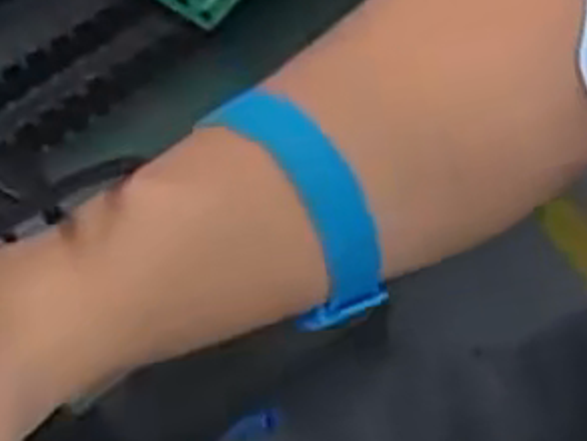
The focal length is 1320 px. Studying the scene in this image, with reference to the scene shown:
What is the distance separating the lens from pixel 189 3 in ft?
2.369

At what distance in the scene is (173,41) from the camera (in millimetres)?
722

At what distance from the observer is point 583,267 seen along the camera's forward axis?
60.9 cm

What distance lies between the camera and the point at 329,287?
39.6 centimetres

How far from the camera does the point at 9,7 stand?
755 mm

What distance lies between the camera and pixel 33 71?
72.7cm

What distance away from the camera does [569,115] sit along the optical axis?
41.7 centimetres

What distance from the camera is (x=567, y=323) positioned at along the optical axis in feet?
1.972
